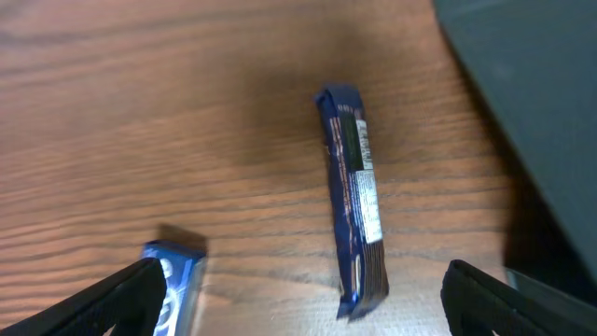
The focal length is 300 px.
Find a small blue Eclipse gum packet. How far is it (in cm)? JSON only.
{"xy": [353, 189], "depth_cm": 17.2}
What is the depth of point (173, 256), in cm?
19.6
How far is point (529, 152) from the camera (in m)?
0.14
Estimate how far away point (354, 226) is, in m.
0.17
